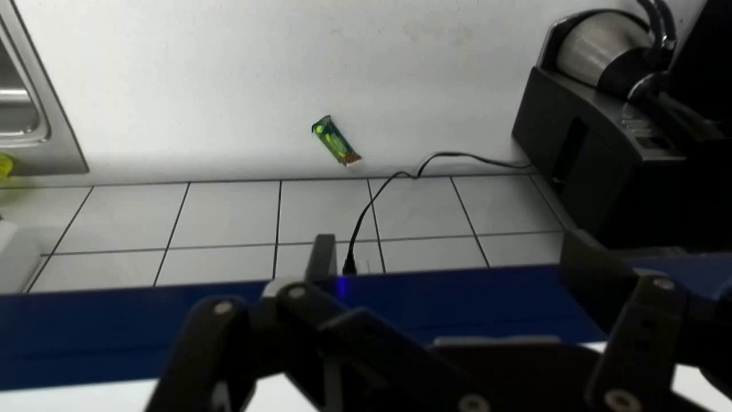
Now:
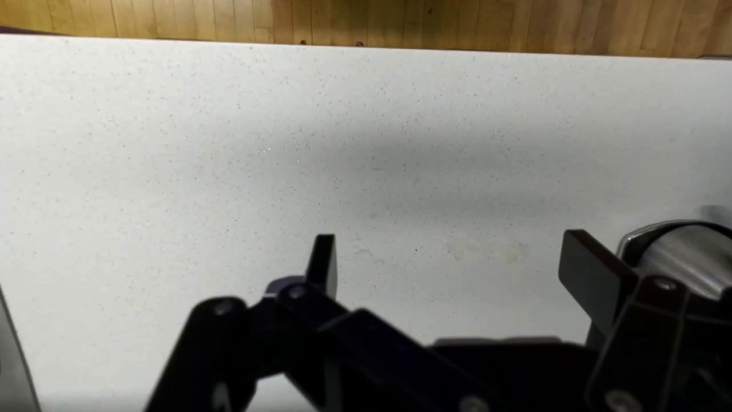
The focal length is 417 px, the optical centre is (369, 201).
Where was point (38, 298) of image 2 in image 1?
[71, 68]
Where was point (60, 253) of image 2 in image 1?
[83, 26]
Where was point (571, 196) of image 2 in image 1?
out of view
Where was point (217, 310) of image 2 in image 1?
on the gripper
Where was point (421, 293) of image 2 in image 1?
[383, 73]
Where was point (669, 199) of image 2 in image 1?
out of view
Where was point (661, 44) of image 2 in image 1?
out of view
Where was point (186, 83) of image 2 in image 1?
out of view
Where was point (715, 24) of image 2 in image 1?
out of view
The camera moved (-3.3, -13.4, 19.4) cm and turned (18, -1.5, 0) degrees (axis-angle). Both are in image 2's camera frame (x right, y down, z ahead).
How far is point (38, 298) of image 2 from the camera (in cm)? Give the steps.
Same point in image 1: (71, 68)
Lens distortion: small
With the camera's turn undone = (71, 68) rotated by (-18, 1.5, 0) degrees = (101, 204)
Shift in y = 204 - 298 = -94 px
Pixels from centre = 204 - 201 = 3 px
Depth = (focal length × move down - pixels from centre × move ahead) / shift = (417 × (-13.4) - 3 × 19.4) / (-94) = (-5587.8 - 58.2) / (-94) = -5646 / (-94) = 60.1 cm
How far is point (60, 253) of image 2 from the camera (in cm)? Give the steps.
Same point in image 1: (83, 26)
Lens distortion: small
With the camera's turn undone = (83, 26) rotated by (-18, 1.5, 0) degrees = (119, 168)
Shift in y = 168 - 253 = -85 px
Pixels from centre = 168 - 201 = -33 px
Depth = (focal length × move down - pixels from centre × move ahead) / shift = (417 × (-13.4) - (-33) × 19.4) / (-85) = (-5587.8 - (-640.2)) / (-85) = -4947.6 / (-85) = 58.2 cm
